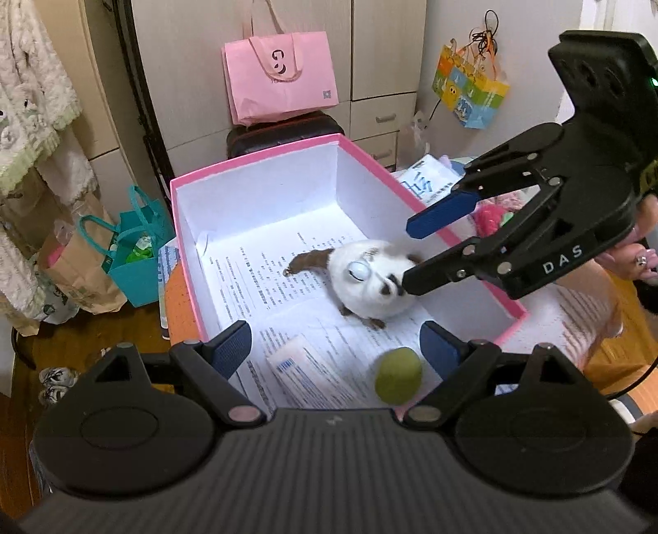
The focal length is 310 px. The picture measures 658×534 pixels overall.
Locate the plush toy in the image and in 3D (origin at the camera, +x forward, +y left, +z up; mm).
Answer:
(369, 284), at (261, -32, -26)

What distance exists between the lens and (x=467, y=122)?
2.865 ft

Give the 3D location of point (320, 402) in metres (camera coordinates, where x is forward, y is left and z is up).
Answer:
(0.245, 0.011, -0.130)

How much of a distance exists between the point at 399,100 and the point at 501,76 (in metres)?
0.495

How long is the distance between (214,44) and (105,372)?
37.62 inches

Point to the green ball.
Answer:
[398, 375]

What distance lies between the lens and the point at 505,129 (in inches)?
33.58

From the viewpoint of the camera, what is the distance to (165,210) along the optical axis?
0.929 metres

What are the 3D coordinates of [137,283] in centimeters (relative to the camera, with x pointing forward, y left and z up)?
(78.4, 58.3, -8.9)

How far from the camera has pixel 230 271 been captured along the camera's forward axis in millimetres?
341

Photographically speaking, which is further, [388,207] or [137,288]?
[137,288]

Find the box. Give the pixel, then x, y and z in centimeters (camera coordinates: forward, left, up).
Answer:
[255,164], at (32.3, 8.5, 9.8)

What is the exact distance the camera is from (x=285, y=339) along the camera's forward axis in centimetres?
28.8

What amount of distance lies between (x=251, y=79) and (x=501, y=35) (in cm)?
80.6

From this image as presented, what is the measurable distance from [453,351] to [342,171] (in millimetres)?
299

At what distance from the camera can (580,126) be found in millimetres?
136

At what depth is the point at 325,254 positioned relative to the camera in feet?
1.021

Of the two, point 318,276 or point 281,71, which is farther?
point 281,71

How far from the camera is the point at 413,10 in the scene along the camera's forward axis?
34.63 inches

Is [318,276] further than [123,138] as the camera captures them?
No

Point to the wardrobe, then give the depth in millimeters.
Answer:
(123, 82), 803 millimeters
